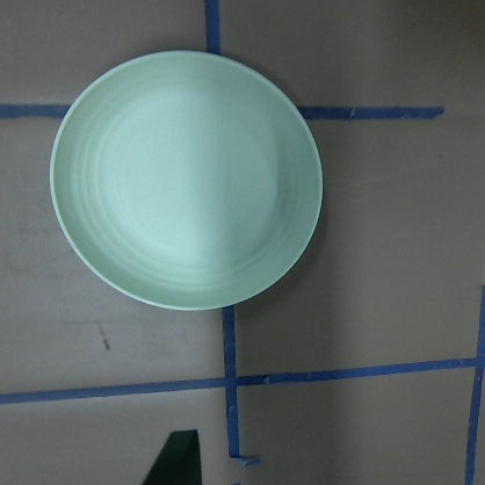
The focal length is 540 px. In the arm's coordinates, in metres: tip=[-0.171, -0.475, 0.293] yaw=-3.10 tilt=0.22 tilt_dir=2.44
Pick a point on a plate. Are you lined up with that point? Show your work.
Plate: pixel (185, 178)
Where the gripper would land: (277, 230)
Gap right in the image ≈ -0.070 m
Gap up in the image ≈ 0.046 m
Image right, in the arm's axes = (cos(yaw), sin(yaw)) = (cos(-3.10), sin(-3.10)) = (-0.999, -0.042)
Image up, in the arm's axes = (-sin(yaw), cos(yaw)) = (0.042, -0.999)
Move = gap right × image right + gap up × image up = -0.070 × (-0.999, -0.042) + 0.046 × (0.042, -0.999) = (0.072, -0.043) m
Target = tip + move = (-0.171, -0.475) + (0.072, -0.043) = (-0.099, -0.518) m
Distance to move = √(0.072² + (-0.043)²) = 0.084 m
Lined up (within 0.02 m)? 0.084 ≥ 0.02, so no
